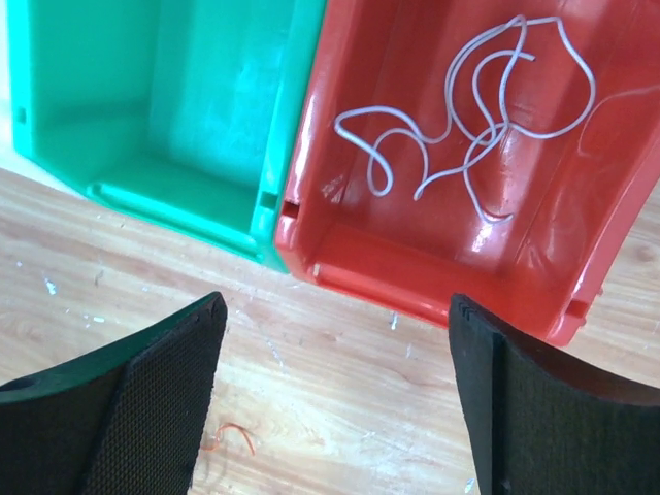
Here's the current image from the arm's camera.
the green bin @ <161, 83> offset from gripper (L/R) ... left by 10.2 cm
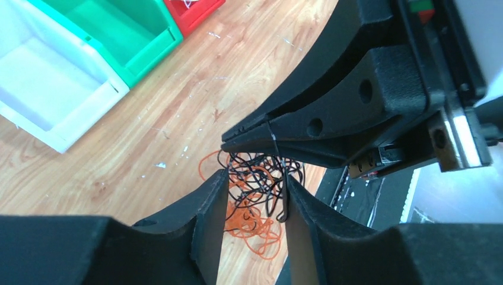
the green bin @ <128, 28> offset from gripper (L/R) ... left by 21.7 cm
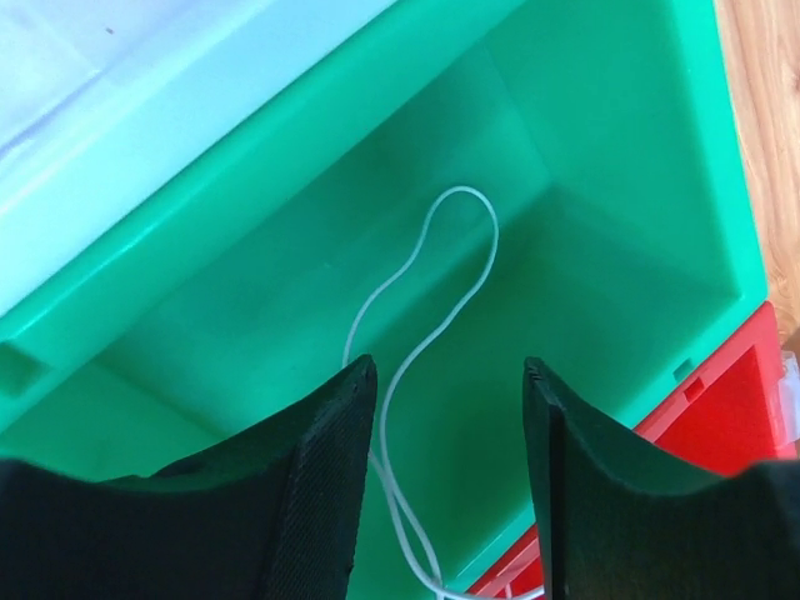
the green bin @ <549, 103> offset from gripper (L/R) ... right by 2.8 cm
